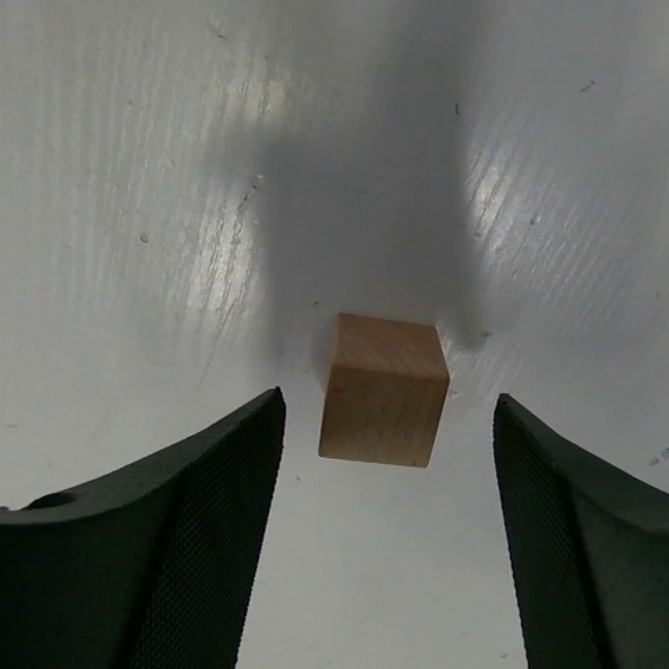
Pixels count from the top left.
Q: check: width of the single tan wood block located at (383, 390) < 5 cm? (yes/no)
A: Yes.
